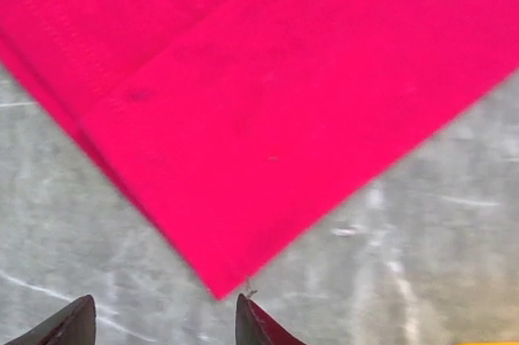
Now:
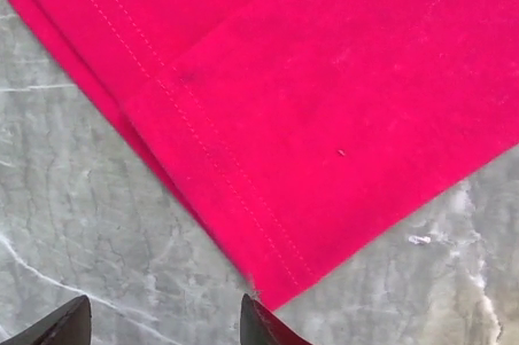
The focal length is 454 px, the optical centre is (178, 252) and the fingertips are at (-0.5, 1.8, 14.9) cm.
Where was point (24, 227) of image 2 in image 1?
out of view
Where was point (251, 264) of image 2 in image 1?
[200, 259]
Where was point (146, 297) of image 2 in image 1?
[106, 293]
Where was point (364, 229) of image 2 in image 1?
[295, 224]
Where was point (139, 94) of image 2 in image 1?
[94, 111]
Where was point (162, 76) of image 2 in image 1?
[113, 94]
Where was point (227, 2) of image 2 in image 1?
[169, 31]
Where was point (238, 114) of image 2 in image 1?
[181, 127]
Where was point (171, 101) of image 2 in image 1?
[122, 116]
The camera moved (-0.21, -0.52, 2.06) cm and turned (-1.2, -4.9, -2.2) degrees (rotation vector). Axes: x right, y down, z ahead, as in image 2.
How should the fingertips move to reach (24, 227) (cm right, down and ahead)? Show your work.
Match in image 1: out of view, so can't triangulate
Depth by eye ≈ 17.3 cm
Right of the camera = (x - centre x) × depth / focal length = (24 - 178) × 17.3 / 454 = -5.9 cm
Down from the camera = (y - centre y) × depth / focal length = (227 - 252) × 17.3 / 454 = -1.0 cm
From the fingertips = (right, down, depth) - fingertips = (-5.9, -1.0, 17.3) - (-0.5, 1.8, 14.9) = (-5.4, -2.8, 2.4) cm
If I closed now, would that point be between the fingertips? no
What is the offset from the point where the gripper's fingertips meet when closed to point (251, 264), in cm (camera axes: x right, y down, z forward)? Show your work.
Match in image 1: (200, 259)
Lens distortion: small
With the camera's turn undone = (200, 259) rotated by (1.2, 4.9, 2.2) degrees = (239, 251)
Disparity in y = 251 - 264 = -13 px
Pixels from centre = 251 - 252 = -1 px
Depth = (focal length × move down - pixels from centre × move ahead) / disparity = (454 × (-0.52) - (-1) × 2.06) / (-13) = (-236.08 - (-2.06)) / (-13) = -234.02 / (-13) = 18.0 cm
Right of the camera = (x - centre x) × depth / focal length = (251 - 178) × 18.0 / 454 = 2.9 cm
Down from the camera = (y - centre y) × depth / focal length = (264 - 252) × 18.0 / 454 = 0.5 cm
From the fingertips = (right, down, depth) - fingertips = (2.9, 0.5, 18.0) - (-0.5, 1.8, 14.9) = (3.4, -1.3, 3.1) cm
If I closed now, would that point be between the fingertips? no
